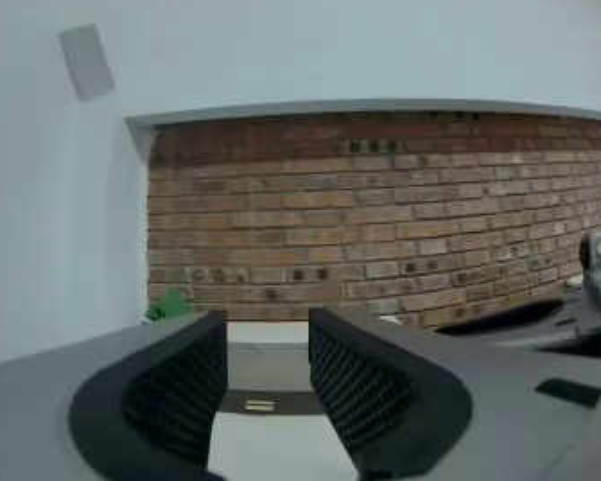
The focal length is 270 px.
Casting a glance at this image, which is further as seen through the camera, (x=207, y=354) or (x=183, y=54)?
(x=183, y=54)

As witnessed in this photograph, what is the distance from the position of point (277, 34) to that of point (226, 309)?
0.90 m

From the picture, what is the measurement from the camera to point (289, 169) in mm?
865

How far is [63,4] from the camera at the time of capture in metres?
0.43

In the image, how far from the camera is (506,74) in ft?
2.43

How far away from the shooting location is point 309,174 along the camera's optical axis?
0.87 m

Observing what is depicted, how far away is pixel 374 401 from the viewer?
0.08m

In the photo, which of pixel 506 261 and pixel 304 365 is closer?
pixel 304 365

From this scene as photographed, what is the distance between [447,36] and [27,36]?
1315 millimetres

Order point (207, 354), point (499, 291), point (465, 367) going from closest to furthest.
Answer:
point (465, 367), point (207, 354), point (499, 291)

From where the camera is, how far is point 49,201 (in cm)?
55.4

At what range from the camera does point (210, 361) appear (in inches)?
4.14

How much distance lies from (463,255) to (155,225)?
1059mm

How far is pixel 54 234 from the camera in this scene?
22.78 inches

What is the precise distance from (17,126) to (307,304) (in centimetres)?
96.0

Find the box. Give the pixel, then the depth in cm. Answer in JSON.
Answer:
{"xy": [266, 393], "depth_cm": 40.2}

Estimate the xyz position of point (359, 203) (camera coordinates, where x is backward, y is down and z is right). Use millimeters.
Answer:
(-877, -116, 194)

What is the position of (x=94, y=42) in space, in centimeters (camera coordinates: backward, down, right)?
(-50.0, -54.4, -58.8)
